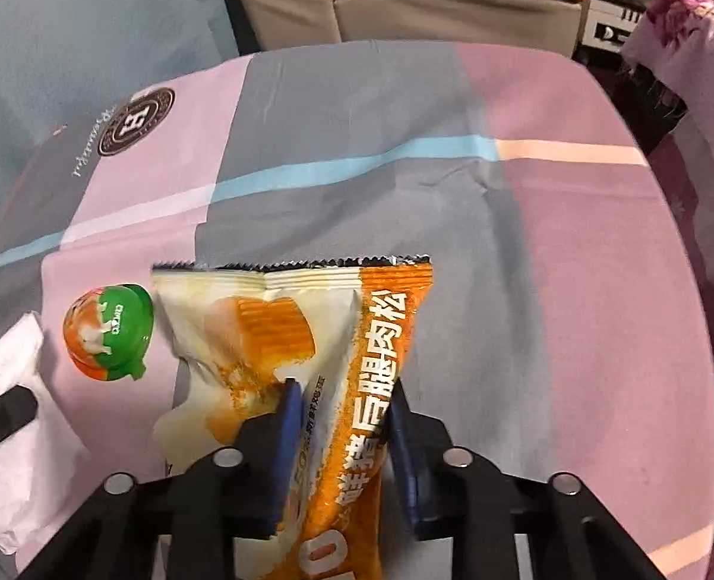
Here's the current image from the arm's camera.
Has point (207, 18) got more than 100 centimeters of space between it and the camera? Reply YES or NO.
NO.
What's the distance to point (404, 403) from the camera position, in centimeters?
10.4 centimeters.
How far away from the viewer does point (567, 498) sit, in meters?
0.060 meters.
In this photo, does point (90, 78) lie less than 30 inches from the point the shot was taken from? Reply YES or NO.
YES.
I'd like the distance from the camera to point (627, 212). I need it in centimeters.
14.7 centimeters.
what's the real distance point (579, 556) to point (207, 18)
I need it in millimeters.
960 millimeters.
